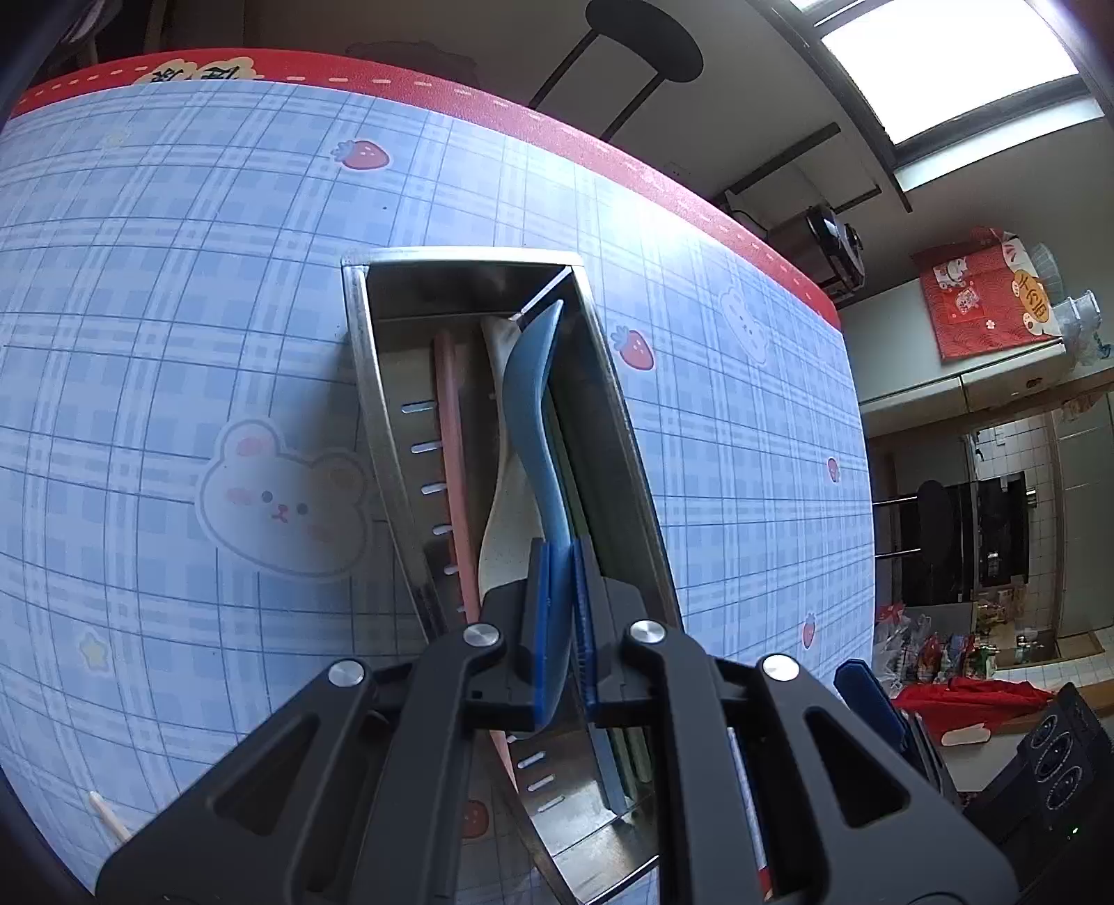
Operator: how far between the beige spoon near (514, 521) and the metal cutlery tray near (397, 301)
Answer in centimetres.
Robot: 9.5 cm
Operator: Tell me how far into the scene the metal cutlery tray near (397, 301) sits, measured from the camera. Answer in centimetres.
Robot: 14.8 cm
